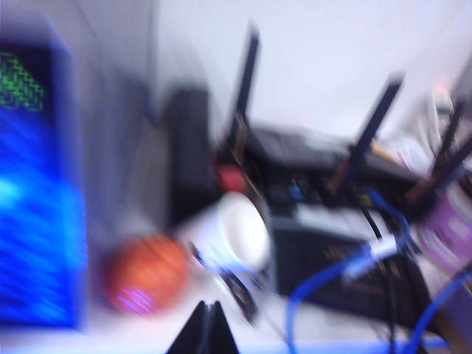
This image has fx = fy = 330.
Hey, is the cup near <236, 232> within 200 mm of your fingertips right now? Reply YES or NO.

NO

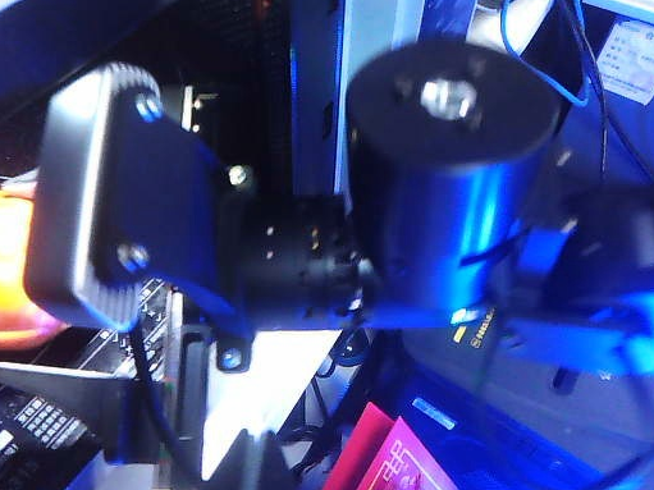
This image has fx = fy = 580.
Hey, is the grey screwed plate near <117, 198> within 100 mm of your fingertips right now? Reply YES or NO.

YES

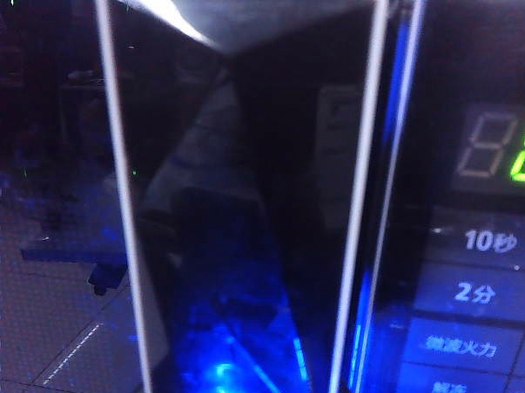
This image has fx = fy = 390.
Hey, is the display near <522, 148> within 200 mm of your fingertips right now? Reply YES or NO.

YES

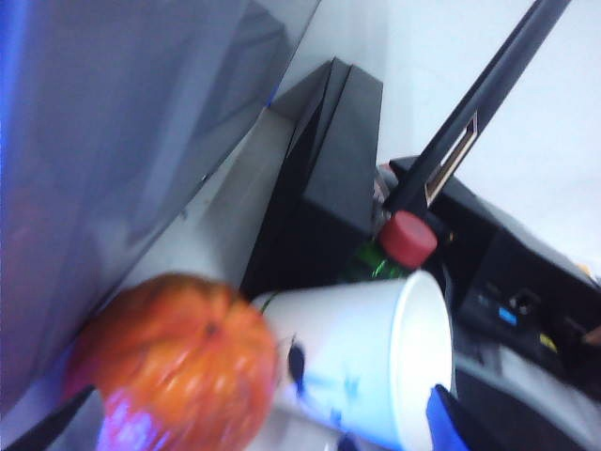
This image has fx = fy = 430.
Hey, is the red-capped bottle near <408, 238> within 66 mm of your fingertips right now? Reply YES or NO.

NO

